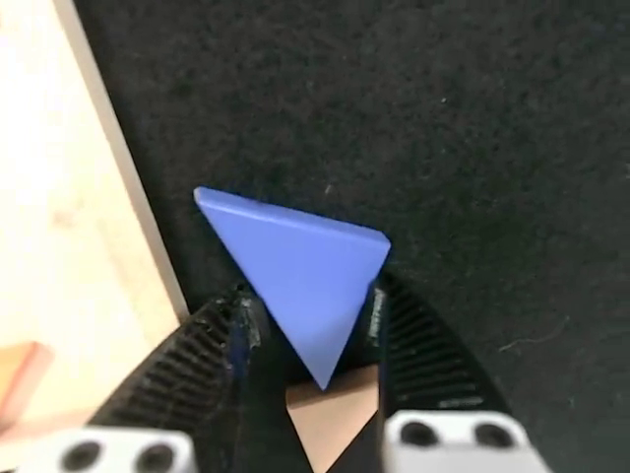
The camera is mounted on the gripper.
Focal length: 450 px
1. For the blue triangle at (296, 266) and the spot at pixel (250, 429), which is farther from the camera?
the spot at pixel (250, 429)
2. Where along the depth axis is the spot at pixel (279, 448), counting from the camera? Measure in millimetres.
152 mm
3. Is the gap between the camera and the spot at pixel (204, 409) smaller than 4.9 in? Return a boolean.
true
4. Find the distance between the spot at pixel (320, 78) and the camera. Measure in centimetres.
10.3 cm
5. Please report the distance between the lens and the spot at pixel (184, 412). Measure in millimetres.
83 mm
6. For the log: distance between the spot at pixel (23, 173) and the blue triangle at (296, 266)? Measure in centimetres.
6.6 cm
